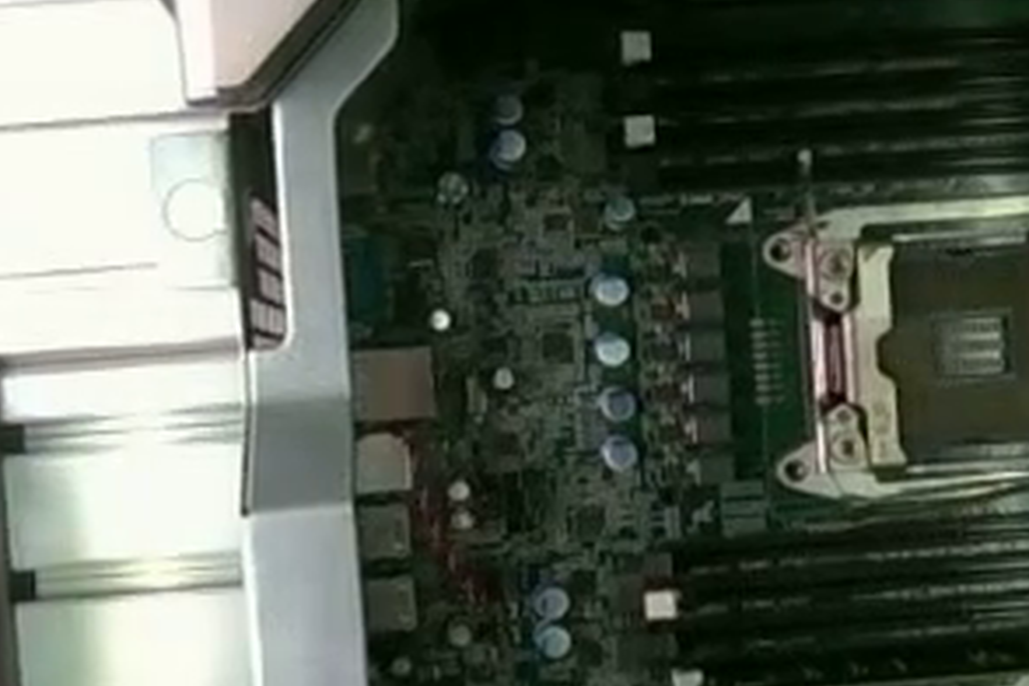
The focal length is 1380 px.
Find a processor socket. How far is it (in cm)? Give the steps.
Position in the image: (971, 330)
Edge pixels: (958, 202), (976, 489)
Size in pixels = √((976 − 958)² + (489 − 202)²) = 288 px
Real size ≈ 7.4 cm
Distance = focal length × real size ÷ size in pixels = 1380 × 7.4 ÷ 288 = 35.5 cm
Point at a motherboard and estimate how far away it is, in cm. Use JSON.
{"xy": [932, 425], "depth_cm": 35.2}
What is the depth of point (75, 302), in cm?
36.8
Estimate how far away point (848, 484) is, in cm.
35.4
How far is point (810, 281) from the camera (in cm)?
35.1
